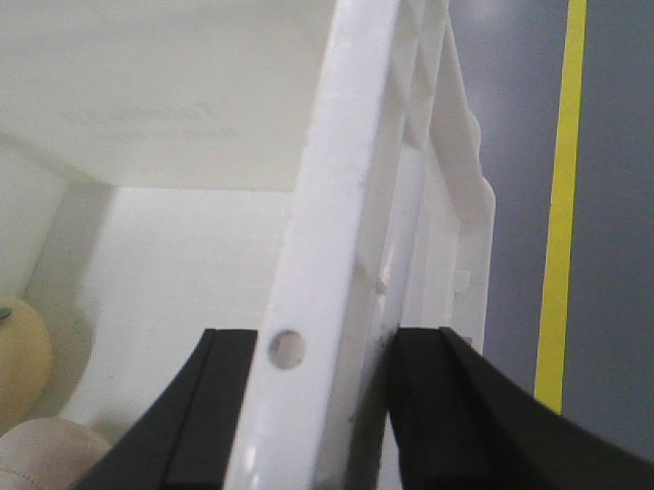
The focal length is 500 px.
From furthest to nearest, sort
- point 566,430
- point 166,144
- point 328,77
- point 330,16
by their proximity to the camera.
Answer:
point 166,144 → point 330,16 → point 328,77 → point 566,430

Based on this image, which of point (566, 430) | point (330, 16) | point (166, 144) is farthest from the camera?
point (166, 144)

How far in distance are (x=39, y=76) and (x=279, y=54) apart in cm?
16.6

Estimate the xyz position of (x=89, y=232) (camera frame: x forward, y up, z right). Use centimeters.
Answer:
(42.1, -0.3, -19.6)

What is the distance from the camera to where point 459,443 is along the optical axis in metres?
0.078

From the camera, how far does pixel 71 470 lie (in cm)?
30.9

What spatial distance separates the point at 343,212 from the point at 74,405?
34.3 centimetres

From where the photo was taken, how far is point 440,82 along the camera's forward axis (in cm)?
17.7

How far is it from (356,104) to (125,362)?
0.314m

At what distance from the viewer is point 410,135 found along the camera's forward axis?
0.473 feet

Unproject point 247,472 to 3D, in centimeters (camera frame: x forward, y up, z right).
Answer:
(6.9, -3.3, -1.1)

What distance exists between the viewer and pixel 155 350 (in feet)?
1.149

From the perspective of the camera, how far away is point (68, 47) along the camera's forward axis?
26.8cm

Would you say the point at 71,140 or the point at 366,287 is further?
the point at 71,140

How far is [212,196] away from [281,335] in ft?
1.019

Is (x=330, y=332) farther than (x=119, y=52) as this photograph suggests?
No

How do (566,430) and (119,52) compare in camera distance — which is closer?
(566,430)

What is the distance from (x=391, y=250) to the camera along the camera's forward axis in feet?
0.414

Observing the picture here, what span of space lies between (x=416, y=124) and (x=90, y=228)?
1.167 ft

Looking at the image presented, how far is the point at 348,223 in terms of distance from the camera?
0.281 ft

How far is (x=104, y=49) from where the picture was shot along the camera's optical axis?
0.259 metres

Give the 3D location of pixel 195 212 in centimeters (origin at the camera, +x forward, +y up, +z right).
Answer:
(38.0, 1.2, -9.8)

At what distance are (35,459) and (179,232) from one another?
17.0 centimetres
